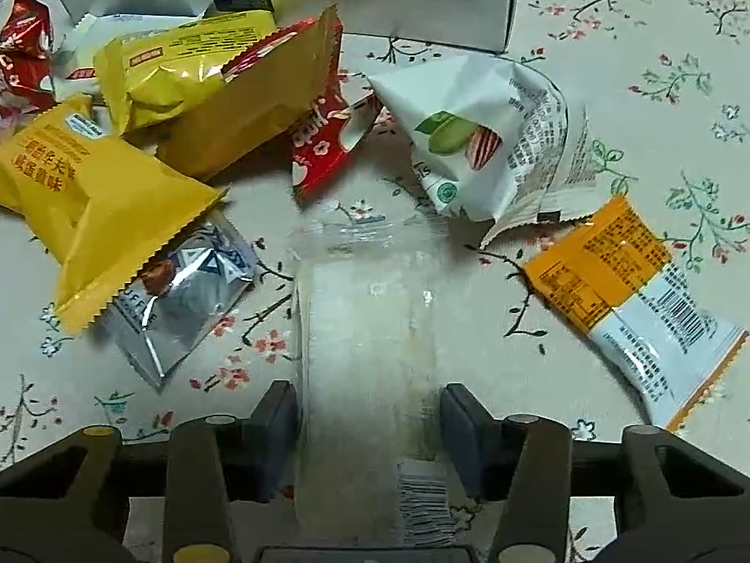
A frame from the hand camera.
Is the orange packet at pixel (x=609, y=275) the wrong answer to 'which is more to the right in this image, the orange packet at pixel (x=609, y=275) or the silvery wrapper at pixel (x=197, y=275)?'
A: yes
B: no
Answer:
B
Swinging the camera left or right would put the silvery wrapper closer to the centre of view. Which is it?
A: left
B: right
Answer:
A
Would you need to subtract from the orange packet at pixel (x=609, y=275)'s x-coordinate to reach the centre's x?
A: no
B: yes
Answer:
B
